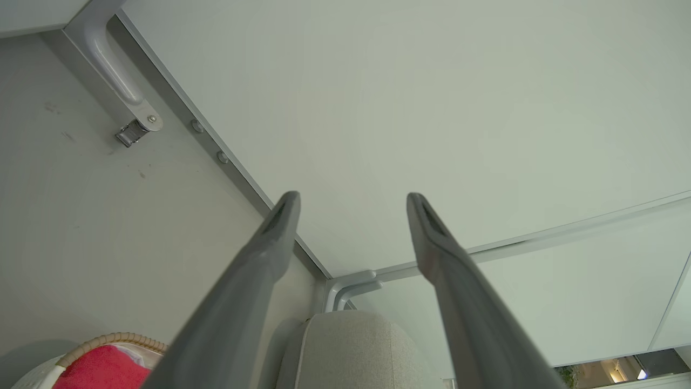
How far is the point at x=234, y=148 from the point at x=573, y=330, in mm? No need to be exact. 1499 mm
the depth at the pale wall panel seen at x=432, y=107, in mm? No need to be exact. 567 mm
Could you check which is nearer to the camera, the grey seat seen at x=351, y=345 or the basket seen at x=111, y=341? the basket
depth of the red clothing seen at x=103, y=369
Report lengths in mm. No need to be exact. 265 mm
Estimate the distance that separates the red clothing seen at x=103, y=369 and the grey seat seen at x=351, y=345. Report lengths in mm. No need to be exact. 454 mm
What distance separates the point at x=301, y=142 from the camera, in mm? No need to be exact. 642 mm
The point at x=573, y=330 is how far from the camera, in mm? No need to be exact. 1069 mm
